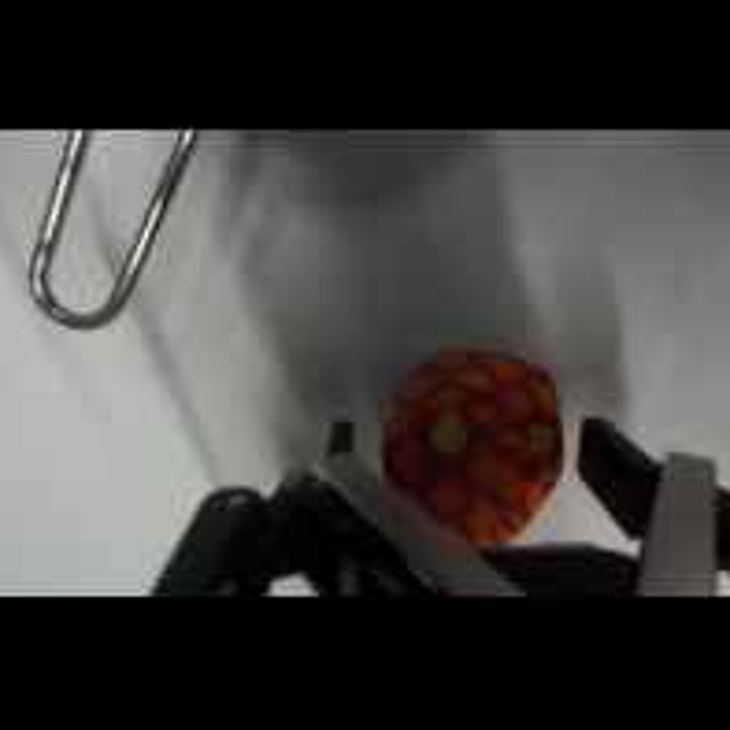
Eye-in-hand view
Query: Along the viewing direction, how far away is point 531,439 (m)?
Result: 0.142 meters
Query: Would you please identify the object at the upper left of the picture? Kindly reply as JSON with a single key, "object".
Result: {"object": "bent metal wire loop"}
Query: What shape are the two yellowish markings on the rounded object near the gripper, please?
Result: Teardrop-like shapes.
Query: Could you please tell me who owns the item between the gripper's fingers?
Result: Can't tell from the photo.
